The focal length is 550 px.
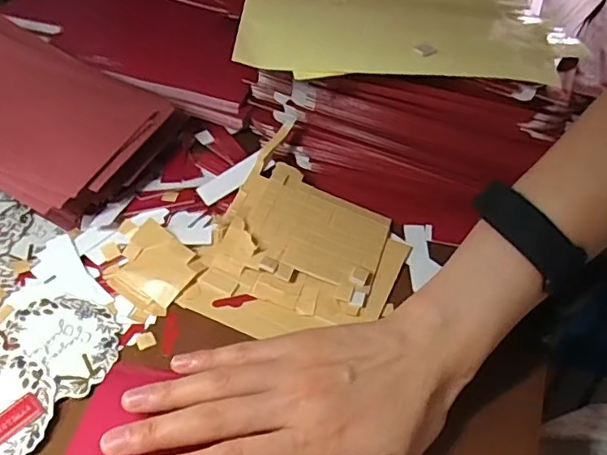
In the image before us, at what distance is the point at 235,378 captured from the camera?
0.269 meters

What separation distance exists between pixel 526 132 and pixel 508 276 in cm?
14.9

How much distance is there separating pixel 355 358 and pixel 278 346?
42mm

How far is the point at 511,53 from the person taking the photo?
374mm

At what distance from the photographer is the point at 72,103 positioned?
398 millimetres

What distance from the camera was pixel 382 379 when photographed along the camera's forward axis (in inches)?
10.47

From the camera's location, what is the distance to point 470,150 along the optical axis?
1.278 feet

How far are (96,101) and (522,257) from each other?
307 millimetres

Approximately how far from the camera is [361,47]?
0.368 m

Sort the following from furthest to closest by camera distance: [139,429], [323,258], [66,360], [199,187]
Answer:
1. [199,187]
2. [323,258]
3. [66,360]
4. [139,429]

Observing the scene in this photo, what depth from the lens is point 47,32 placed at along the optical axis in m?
0.499

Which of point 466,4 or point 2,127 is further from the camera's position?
point 466,4

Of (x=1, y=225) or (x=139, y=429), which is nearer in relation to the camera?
(x=139, y=429)

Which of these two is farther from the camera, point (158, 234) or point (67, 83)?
point (67, 83)

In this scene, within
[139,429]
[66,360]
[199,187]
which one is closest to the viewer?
[139,429]

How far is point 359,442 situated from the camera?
0.251 m

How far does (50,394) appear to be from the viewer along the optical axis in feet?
0.973

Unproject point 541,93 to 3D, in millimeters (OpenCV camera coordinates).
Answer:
(155, -86, 352)

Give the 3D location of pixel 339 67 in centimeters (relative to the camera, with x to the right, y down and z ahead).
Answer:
(2.4, -10.3, 35.7)

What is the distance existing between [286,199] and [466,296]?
0.153 meters

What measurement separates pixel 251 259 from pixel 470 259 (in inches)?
5.48

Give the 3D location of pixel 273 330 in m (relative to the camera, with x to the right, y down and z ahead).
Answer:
(-0.018, 0.065, 0.338)

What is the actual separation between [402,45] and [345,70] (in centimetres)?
4.5
